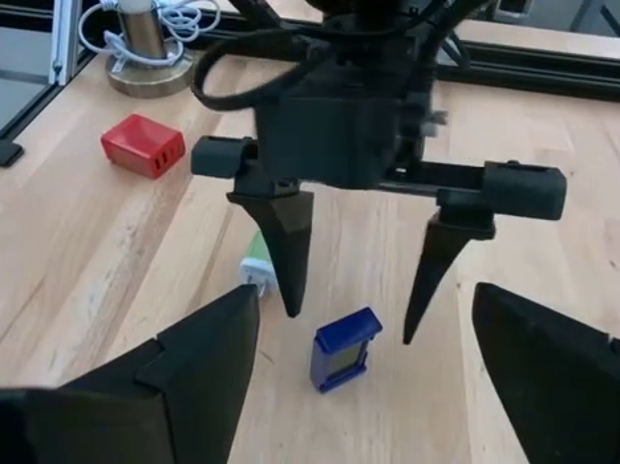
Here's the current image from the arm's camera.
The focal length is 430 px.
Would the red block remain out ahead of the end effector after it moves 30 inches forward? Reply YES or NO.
NO

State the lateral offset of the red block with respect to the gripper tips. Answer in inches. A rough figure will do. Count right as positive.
-7

